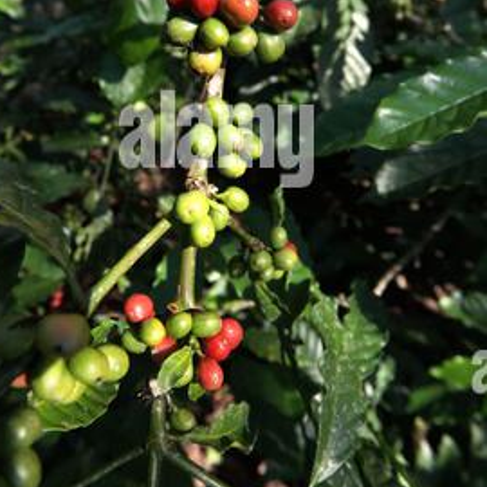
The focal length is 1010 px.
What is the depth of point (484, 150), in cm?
62.0
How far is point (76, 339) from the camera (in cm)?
36.2
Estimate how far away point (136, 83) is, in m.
0.72
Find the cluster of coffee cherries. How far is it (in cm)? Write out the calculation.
Position in the image: (229, 17)
Edges: (168, 20), (298, 13)
Apparent size = sqrt((298 - 168)^2 + (20 - 13)^2) = 130 px
Actual size ≈ 5.6 cm
Distance = focal length * actual size / apparent size = 1010 * 5.6 / 130 = 43.5 cm
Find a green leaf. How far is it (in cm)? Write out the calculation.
Position in the image: (345, 377)
Edges: (327, 478), (358, 287)
Apparent size = sqrt((358 - 327)^2 + (478 - 287)^2) = 193 px
Actual size ≈ 10.1 cm
Distance = focal length * actual size / apparent size = 1010 * 10.1 / 193 = 52.9 cm
